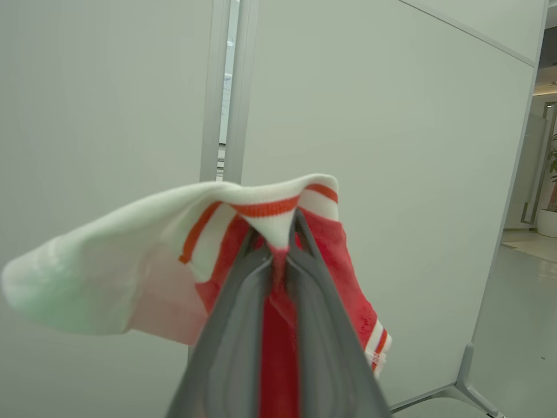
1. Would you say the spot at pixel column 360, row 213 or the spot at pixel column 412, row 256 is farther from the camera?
the spot at pixel column 412, row 256
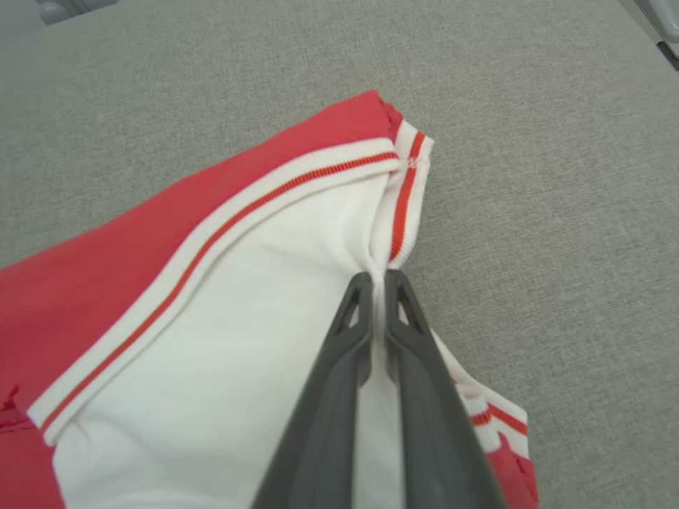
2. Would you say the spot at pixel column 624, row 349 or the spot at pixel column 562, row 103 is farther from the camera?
the spot at pixel column 562, row 103
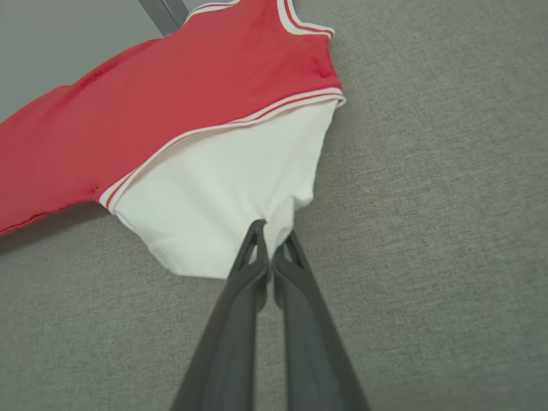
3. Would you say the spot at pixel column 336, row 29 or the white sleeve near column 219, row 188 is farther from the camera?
the spot at pixel column 336, row 29
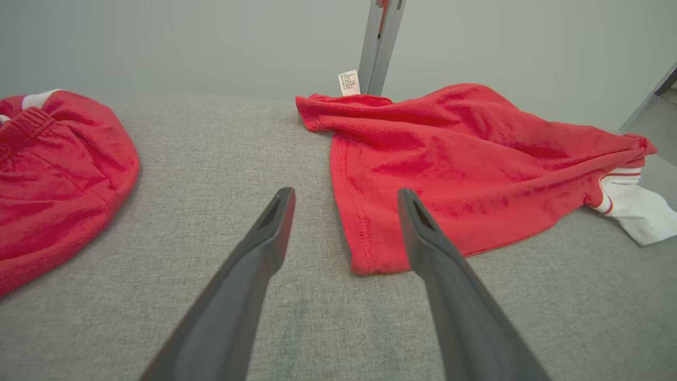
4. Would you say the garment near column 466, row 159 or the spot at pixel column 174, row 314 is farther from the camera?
the garment near column 466, row 159
